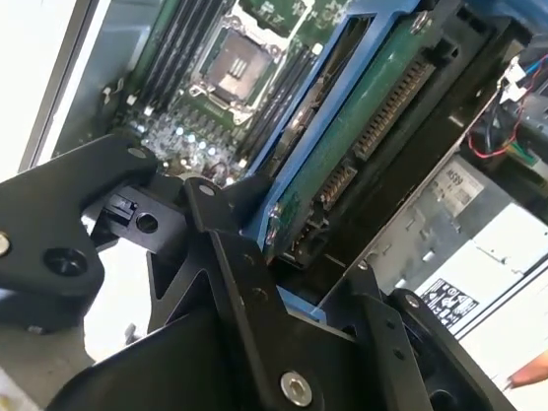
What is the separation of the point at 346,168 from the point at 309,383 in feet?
0.202

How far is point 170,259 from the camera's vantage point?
0.355ft

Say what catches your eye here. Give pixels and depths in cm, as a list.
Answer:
- disk (360, 128): 10.8 cm

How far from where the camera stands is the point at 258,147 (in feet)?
1.481

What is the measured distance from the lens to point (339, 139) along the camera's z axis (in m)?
0.114

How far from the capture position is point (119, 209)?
10.3cm

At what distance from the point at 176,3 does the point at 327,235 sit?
365 mm

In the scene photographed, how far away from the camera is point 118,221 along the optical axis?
0.103m

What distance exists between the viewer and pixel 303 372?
69mm

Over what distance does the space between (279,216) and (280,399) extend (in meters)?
0.071

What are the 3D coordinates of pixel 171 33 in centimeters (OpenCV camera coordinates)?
(-10.6, -17.7, 40.3)

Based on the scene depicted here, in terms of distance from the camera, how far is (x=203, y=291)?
3.54 inches

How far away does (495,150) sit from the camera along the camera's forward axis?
1.219ft

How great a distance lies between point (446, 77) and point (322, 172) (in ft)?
0.133

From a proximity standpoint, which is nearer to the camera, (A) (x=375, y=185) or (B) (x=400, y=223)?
(A) (x=375, y=185)

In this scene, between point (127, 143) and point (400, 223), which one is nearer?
point (127, 143)

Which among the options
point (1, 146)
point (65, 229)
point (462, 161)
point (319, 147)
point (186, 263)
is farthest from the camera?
point (1, 146)

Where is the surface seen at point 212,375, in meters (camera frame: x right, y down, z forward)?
(-0.011, 0.030, 0.068)
